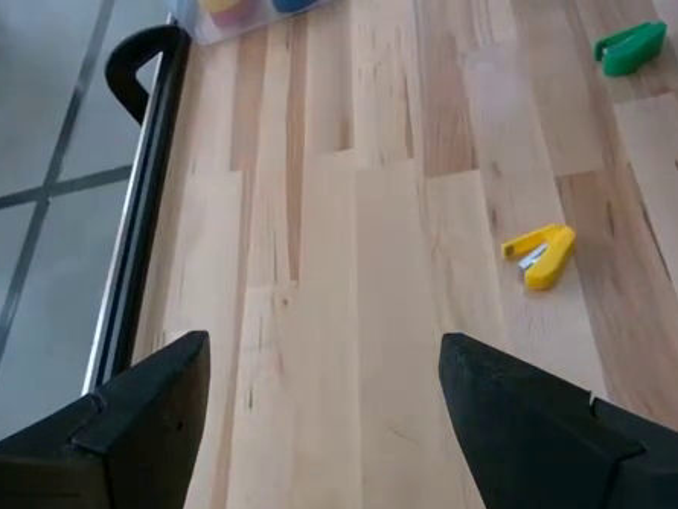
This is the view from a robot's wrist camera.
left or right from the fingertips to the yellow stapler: Right
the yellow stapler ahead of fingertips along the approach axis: 0.186 meters
